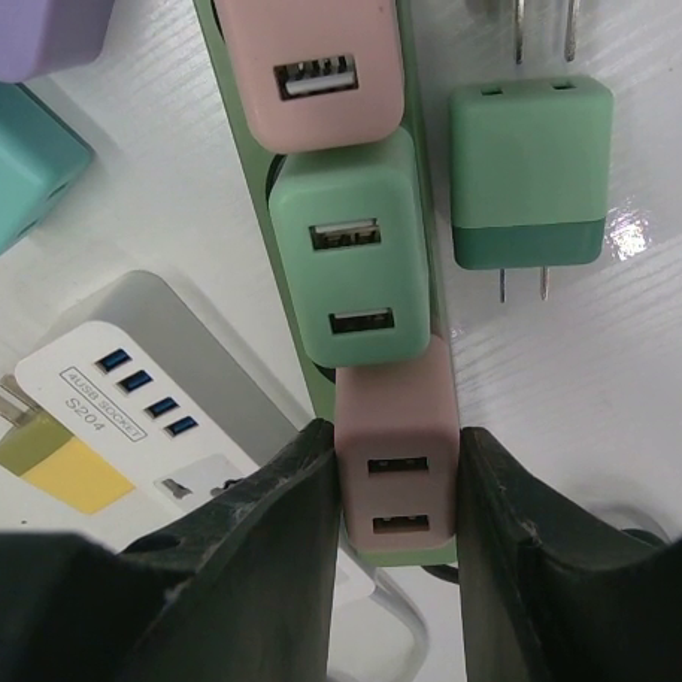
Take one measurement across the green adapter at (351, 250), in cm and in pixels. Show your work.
True size ≈ 2.6 cm
Edges: (282, 258), (426, 242)
Size in the image = sqrt((426 - 282)^2 + (258 - 242)^2) = 145 px
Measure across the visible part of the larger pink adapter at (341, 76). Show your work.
True size ≈ 2.5 cm
Edges: (236, 76), (402, 76)
Size in the image = 402 - 236 = 166 px
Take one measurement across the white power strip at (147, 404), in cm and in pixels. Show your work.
True size ≈ 5.7 cm
Edges: (95, 451), (216, 343)
Size in the image = sqrt((216 - 95)^2 + (451 - 343)^2) = 162 px
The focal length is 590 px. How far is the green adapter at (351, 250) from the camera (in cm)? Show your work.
Distance = focal length * true size / size in the image = 590 * 2.6 / 145 = 10.6 cm
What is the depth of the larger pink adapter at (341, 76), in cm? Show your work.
Distance = focal length * true size / size in the image = 590 * 2.5 / 166 = 8.9 cm
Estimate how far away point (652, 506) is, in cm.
25.5
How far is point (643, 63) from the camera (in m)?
0.154
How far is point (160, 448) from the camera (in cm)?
20.2
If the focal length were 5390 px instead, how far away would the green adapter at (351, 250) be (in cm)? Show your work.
Distance = focal length * true size / size in the image = 5390 * 2.6 / 145 = 96.6 cm
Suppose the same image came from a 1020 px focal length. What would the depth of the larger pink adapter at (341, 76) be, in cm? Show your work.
Distance = focal length * true size / size in the image = 1020 * 2.5 / 166 = 15.4 cm
